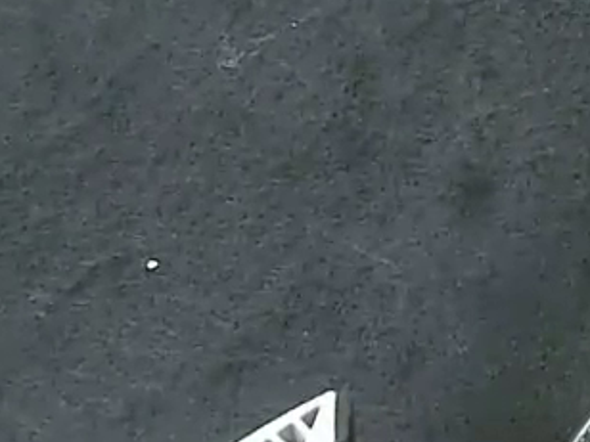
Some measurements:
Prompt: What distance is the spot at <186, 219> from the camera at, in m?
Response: Roughly 0.187 meters.

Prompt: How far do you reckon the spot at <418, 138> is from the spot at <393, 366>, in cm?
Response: Roughly 4.9 centimeters.

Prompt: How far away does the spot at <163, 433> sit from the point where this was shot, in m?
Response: Roughly 0.170 meters.

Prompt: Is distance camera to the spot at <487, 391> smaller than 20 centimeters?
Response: Yes.

